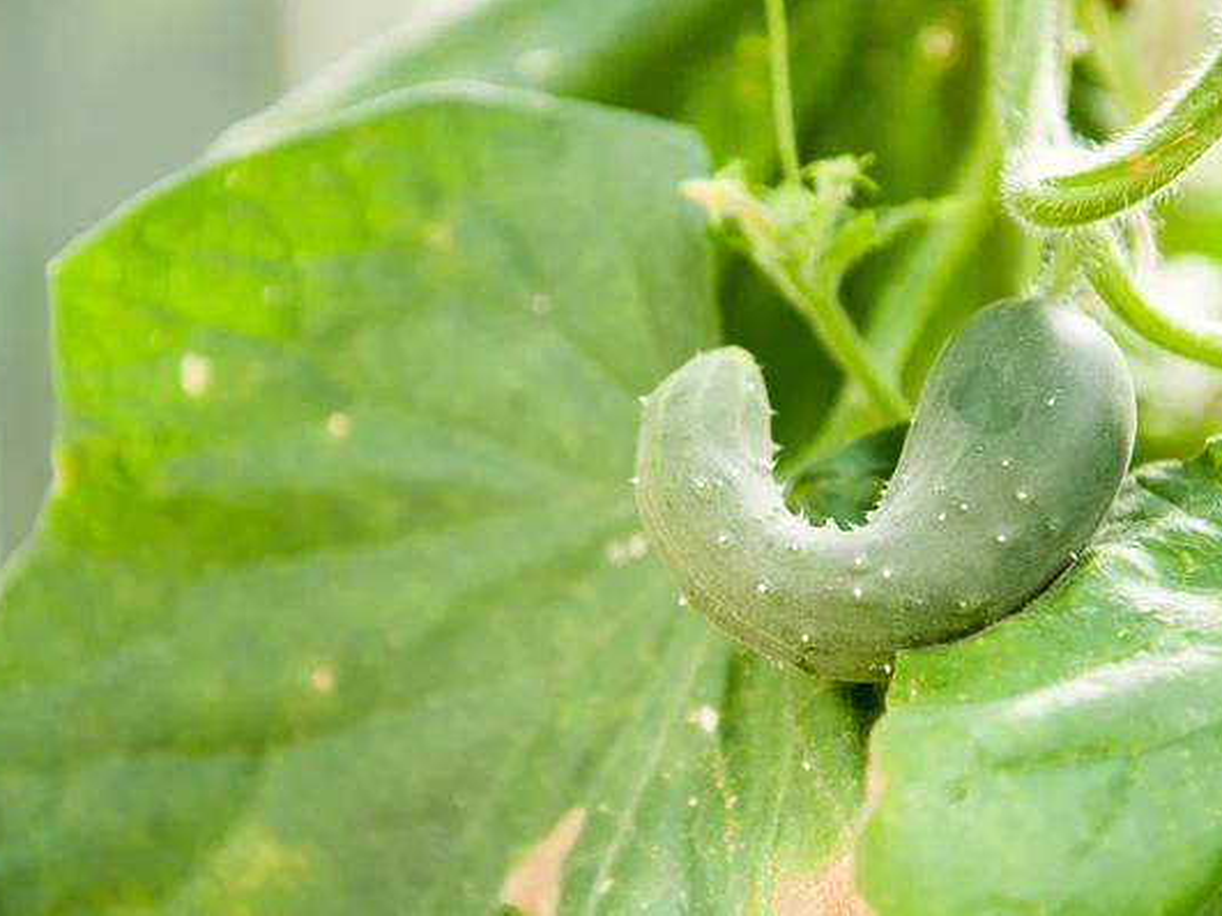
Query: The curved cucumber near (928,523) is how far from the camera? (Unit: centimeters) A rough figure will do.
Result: 42 cm
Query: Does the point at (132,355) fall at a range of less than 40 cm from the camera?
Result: no
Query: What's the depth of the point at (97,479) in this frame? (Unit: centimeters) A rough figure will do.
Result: 58 cm
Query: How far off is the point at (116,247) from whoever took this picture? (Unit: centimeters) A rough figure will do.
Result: 57 cm
